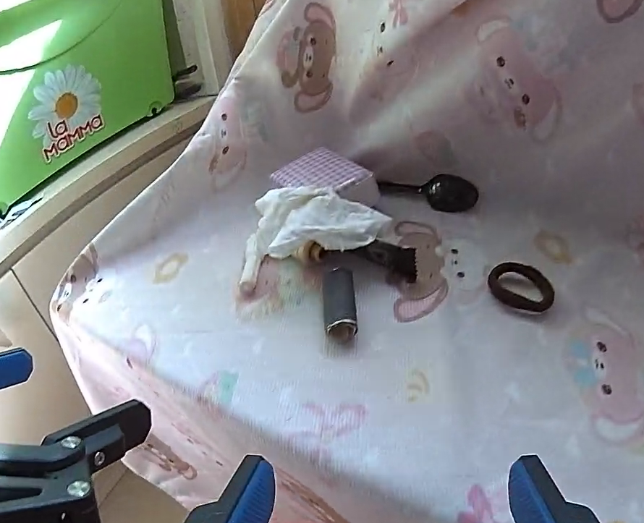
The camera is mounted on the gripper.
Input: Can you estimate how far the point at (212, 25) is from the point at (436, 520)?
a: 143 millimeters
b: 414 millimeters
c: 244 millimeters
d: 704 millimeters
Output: d
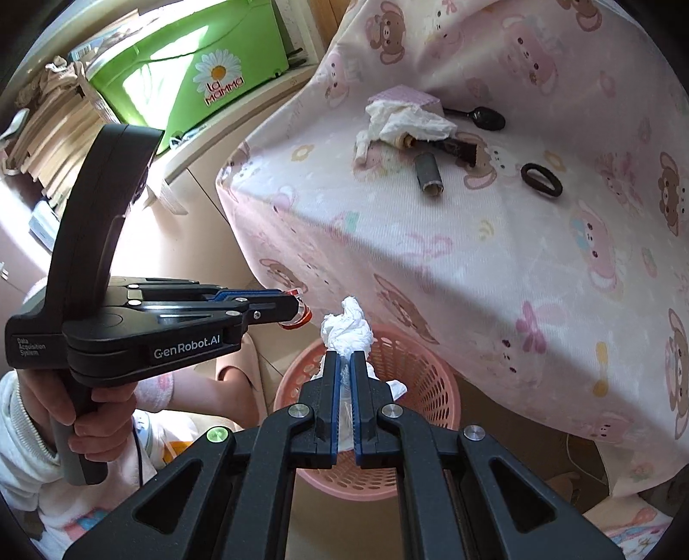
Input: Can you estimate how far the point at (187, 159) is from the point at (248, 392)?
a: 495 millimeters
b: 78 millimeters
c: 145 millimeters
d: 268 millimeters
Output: a
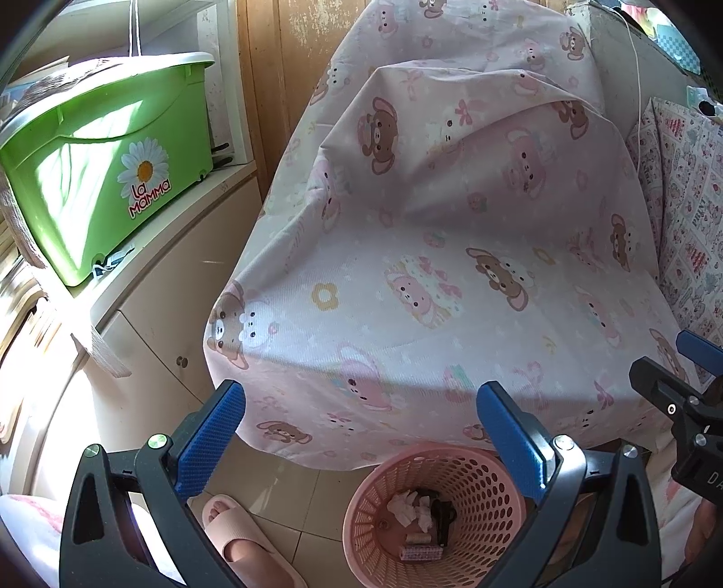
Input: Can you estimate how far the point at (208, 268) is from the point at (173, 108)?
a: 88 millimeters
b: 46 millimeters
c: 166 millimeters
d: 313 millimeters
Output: d
